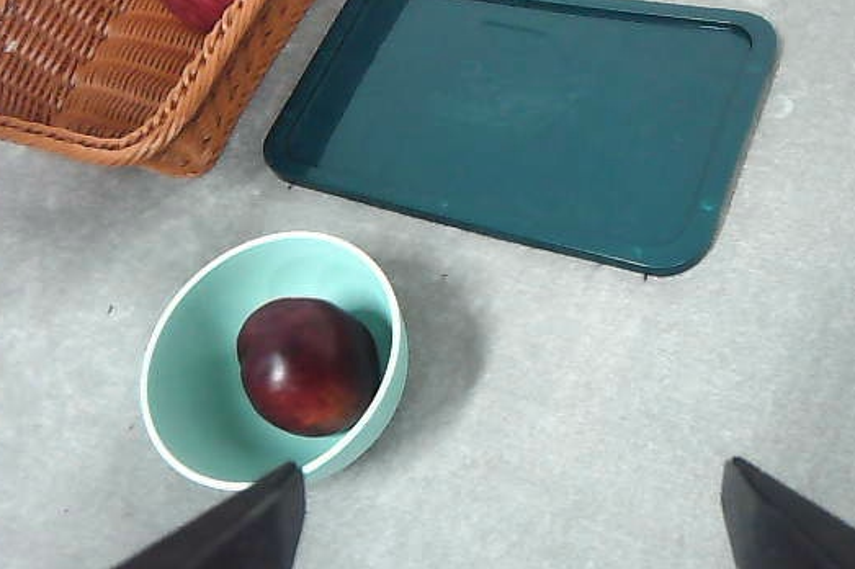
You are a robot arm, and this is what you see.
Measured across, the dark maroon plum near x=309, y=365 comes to 5.9cm.
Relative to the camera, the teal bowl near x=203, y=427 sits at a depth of 34.5cm.
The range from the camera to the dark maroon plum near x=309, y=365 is 31.5cm.
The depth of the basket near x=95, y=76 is 49.7cm.
